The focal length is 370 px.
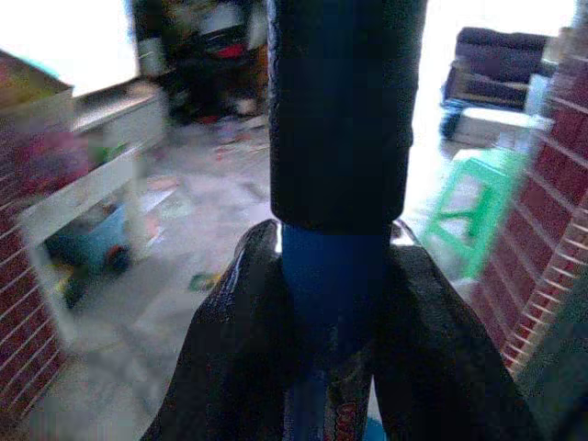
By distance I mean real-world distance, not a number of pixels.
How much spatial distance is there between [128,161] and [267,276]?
121.0cm

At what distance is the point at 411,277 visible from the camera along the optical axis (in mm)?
68

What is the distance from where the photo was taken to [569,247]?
16.97 inches

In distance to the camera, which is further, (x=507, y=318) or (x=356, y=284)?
(x=507, y=318)

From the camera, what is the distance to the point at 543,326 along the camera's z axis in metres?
0.478

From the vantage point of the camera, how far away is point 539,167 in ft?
1.714

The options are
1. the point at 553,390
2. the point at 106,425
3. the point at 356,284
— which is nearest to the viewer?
the point at 356,284

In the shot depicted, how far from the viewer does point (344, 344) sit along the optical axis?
0.071 meters

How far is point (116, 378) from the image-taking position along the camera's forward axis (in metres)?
0.930

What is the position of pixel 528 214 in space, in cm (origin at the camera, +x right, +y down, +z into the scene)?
(33.3, -0.2, 53.3)

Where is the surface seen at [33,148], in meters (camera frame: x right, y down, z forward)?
(-0.609, -0.158, 0.872)

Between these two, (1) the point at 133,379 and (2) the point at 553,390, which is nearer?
(2) the point at 553,390

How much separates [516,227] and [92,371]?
99.9cm

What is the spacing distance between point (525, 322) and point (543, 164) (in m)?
0.215

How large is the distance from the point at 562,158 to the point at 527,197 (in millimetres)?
84

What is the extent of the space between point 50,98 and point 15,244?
1.525ft

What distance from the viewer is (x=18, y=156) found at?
857mm

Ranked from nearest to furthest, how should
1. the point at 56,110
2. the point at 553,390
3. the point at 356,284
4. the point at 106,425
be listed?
1. the point at 356,284
2. the point at 553,390
3. the point at 106,425
4. the point at 56,110

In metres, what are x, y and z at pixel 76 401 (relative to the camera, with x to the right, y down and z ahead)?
(-0.511, 0.435, 0.877)

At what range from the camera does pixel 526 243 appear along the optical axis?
523 millimetres

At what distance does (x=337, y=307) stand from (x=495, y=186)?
1315mm

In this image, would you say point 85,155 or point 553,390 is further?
point 85,155

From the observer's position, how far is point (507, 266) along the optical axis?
56.7cm
